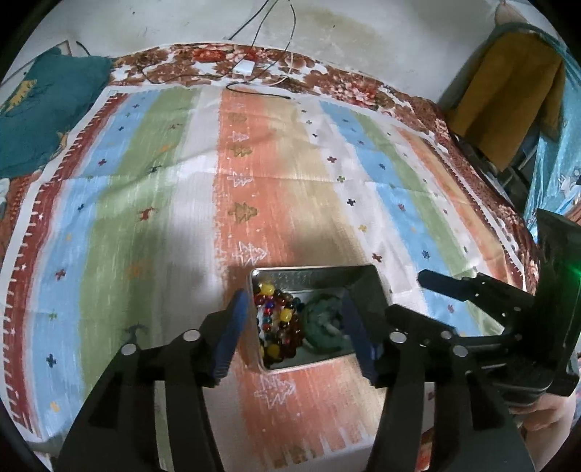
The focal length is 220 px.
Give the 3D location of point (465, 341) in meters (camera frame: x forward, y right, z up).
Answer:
(0.090, 0.099, -0.059)

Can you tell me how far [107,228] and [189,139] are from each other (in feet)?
0.744

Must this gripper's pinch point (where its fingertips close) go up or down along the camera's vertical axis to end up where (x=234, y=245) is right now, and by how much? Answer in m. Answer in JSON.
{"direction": "up", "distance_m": 0.028}

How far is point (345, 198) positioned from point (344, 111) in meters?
0.440

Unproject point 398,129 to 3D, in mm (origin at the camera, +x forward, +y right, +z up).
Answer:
(747, 417, 445)

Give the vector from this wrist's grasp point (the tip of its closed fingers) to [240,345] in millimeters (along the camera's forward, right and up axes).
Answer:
(80, -56, -75)

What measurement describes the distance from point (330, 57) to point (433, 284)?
1.072 m

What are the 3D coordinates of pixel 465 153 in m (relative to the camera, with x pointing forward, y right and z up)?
(0.904, 0.951, 0.485)

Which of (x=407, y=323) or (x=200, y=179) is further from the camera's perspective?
(x=200, y=179)

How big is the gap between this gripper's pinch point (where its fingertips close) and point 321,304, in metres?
0.136

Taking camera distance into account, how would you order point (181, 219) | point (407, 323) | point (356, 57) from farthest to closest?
1. point (356, 57)
2. point (181, 219)
3. point (407, 323)

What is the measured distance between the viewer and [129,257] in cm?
21.7

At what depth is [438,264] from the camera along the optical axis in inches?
14.88

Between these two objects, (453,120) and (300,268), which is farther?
(453,120)

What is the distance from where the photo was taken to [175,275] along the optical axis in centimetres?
22.6

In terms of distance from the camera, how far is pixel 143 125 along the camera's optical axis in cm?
35.2

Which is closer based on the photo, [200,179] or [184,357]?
[184,357]

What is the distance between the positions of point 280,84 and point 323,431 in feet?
2.820

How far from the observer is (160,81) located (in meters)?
0.473

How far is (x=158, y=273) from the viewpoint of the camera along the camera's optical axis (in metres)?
0.219

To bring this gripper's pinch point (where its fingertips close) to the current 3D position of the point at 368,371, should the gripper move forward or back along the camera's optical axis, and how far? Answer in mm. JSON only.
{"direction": "back", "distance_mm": 60}

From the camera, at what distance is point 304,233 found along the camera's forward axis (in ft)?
1.048

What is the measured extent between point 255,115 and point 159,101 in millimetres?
268

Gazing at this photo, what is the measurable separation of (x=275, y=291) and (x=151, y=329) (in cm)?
14.0

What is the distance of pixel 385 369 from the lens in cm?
6.5

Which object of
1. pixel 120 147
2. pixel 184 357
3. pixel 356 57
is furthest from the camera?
pixel 356 57

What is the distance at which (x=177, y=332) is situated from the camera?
7.54 inches
